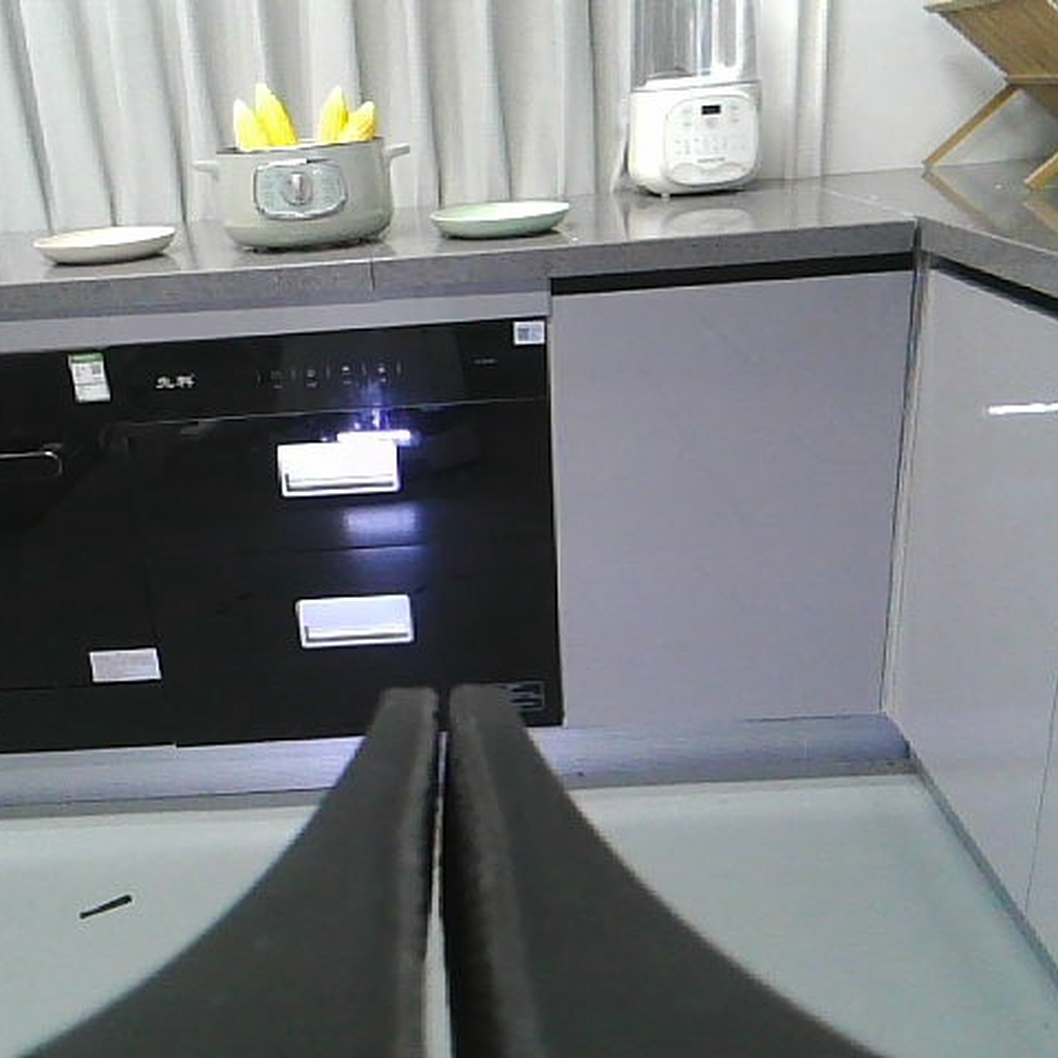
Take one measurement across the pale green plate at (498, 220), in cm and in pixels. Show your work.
Physical span: about 17.3 cm
Edge pixels: (433, 220), (560, 220)
Apparent span = 560 - 433 = 127 px
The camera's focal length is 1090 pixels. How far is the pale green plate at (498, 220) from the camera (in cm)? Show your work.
Distance = focal length * physical span / apparent span = 1090 * 17.3 / 127 = 148.5 cm
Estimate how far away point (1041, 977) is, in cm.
124.8
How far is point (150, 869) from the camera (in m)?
1.61
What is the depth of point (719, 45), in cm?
173.2
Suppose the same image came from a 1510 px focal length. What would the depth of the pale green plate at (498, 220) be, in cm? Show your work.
Distance = focal length * physical span / apparent span = 1510 * 17.3 / 127 = 205.7 cm
